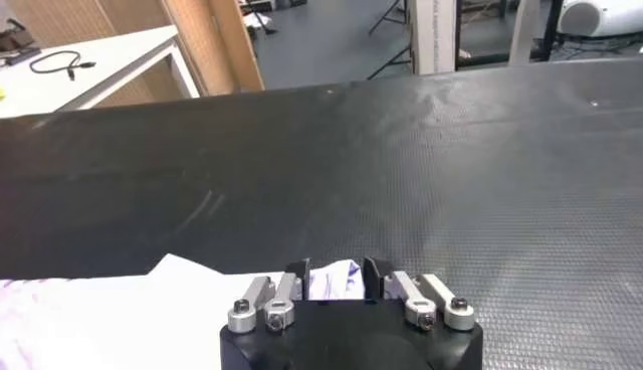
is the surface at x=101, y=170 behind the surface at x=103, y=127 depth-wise nope
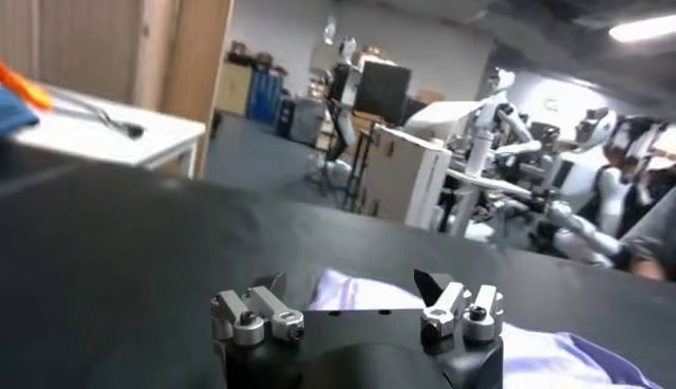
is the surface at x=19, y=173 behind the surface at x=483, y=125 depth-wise nope
